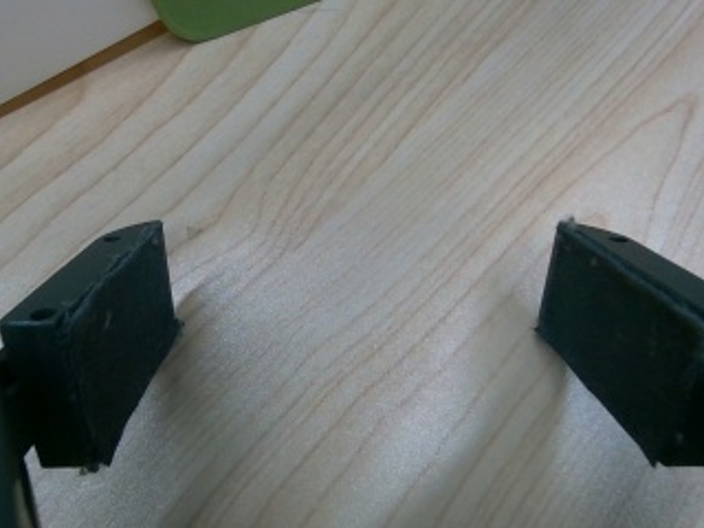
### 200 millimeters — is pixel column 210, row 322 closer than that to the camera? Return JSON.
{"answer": true}

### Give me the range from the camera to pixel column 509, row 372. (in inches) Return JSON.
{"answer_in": 4.0}

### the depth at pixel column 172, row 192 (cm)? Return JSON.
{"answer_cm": 11.3}

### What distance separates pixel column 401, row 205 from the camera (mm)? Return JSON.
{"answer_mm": 116}

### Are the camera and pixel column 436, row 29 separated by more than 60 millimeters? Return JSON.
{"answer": true}

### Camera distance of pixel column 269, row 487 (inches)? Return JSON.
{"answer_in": 3.5}

